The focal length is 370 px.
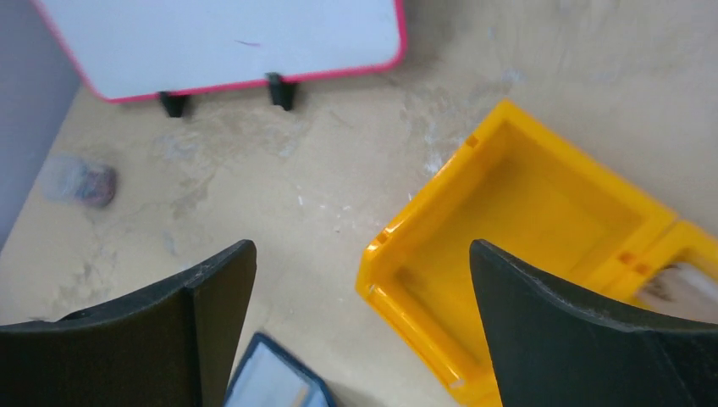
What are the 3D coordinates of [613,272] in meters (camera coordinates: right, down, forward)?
(0.137, 0.035, 0.201)

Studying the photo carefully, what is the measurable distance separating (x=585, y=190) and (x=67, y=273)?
598 mm

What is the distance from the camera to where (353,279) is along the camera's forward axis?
34.0 centimetres

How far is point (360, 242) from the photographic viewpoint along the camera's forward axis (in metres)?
0.343

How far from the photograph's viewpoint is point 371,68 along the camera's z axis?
32.9 cm

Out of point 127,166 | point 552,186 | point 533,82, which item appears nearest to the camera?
point 552,186

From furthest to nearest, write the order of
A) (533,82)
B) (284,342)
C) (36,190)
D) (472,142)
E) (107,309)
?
(36,190), (284,342), (533,82), (472,142), (107,309)

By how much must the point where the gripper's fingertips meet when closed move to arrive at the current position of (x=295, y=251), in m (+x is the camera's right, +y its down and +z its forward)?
(-0.068, 0.026, 0.215)

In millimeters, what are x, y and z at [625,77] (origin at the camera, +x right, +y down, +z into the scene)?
(205, -104, 286)

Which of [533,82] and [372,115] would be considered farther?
[372,115]

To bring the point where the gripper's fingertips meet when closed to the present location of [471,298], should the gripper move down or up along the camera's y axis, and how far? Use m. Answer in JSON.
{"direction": "down", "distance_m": 0.058}

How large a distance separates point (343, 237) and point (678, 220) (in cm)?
24.5

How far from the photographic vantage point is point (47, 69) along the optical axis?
0.525m

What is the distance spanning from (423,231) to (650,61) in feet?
0.721

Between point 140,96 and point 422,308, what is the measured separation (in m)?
0.412

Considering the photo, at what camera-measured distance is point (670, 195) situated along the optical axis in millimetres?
264

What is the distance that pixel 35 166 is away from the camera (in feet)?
1.821

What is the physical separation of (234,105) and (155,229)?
6.91 inches

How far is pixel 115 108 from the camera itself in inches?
19.49

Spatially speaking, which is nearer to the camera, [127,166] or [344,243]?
[344,243]

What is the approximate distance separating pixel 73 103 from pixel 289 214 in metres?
0.417

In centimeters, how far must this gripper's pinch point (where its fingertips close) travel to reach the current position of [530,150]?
15.9

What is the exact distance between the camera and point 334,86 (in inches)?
14.90

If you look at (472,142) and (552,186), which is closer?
(472,142)

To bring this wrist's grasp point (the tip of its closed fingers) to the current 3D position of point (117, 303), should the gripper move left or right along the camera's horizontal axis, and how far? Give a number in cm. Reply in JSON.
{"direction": "left", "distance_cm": 5.6}

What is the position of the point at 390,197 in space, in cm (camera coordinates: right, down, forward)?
(2.3, -1.2, 33.9)

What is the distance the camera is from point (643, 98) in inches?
11.02
